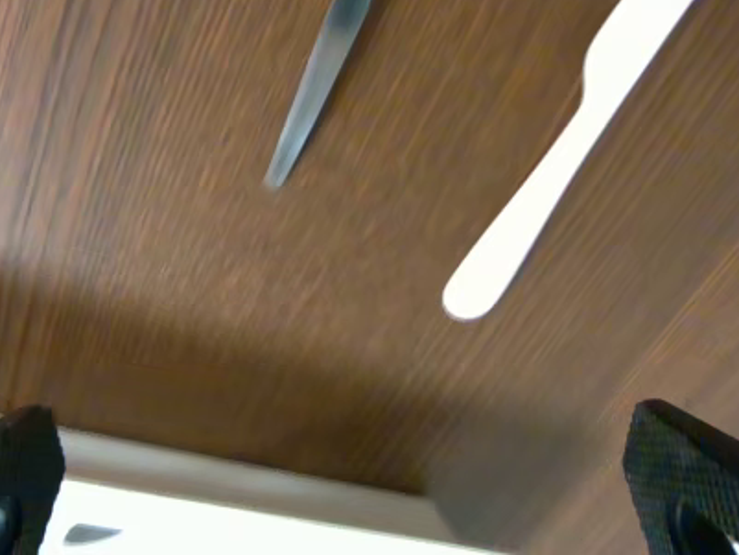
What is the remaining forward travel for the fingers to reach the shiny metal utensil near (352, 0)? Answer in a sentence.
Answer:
The forward offset of the shiny metal utensil near (352, 0) from the gripper's fingertips along the tool axis is 13.0 centimeters.
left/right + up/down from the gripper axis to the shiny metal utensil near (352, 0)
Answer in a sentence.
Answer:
The sideways and vertical offset from the gripper's axis to the shiny metal utensil near (352, 0) is 0.2 centimeters right and 5.2 centimeters up.
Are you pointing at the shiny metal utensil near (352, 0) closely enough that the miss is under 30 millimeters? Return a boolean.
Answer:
false
